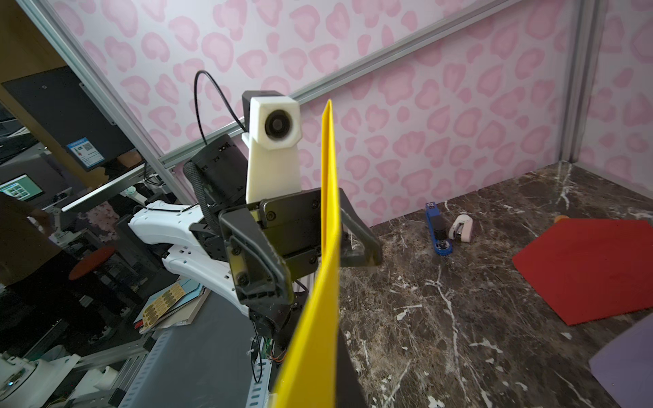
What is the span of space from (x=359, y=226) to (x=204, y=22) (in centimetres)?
58.5

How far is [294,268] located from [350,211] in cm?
7.1

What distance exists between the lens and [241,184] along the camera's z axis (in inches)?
9.62

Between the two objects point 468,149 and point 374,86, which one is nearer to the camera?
point 374,86

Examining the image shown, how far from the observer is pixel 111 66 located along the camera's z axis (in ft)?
1.75

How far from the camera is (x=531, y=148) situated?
61.7cm

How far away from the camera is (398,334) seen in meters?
0.43

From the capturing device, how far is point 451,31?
1.516 feet

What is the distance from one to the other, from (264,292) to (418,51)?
584 mm

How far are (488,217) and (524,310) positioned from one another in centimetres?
22.4

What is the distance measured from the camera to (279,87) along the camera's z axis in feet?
1.83

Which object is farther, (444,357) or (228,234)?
(444,357)

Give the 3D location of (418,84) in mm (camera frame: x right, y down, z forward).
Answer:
(228, -269, 550)

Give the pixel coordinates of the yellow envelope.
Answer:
(327, 226)

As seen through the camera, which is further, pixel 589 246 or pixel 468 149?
pixel 468 149

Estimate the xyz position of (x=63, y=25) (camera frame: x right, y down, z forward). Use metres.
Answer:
(-0.563, -0.361, 0.492)

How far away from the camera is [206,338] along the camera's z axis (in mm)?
602

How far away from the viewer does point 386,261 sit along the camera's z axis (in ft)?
1.86
